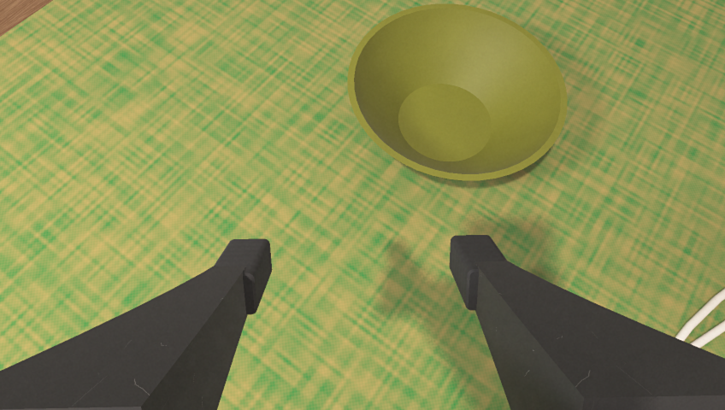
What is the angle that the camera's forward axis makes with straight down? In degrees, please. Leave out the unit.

25

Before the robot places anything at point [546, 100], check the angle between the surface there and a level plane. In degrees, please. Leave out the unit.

55

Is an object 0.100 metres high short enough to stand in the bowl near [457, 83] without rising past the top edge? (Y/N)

N

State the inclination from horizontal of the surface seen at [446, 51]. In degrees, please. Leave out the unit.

49

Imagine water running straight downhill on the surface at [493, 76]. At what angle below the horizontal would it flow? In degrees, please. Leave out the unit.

49

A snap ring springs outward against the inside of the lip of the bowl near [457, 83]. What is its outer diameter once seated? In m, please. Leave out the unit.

0.149

